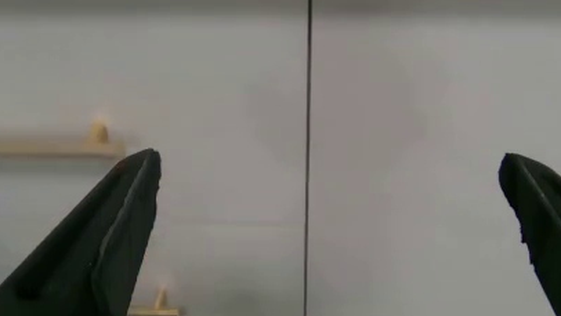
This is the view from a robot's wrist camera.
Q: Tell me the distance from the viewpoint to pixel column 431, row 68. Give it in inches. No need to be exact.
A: 13in
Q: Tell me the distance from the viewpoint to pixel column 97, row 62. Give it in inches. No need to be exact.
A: 13in
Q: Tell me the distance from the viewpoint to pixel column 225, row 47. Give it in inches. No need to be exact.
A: 13in
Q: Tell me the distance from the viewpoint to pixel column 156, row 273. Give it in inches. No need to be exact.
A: 21in
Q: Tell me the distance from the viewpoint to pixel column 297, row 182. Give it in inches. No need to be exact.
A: 17in
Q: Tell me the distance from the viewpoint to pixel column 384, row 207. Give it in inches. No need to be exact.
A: 18in
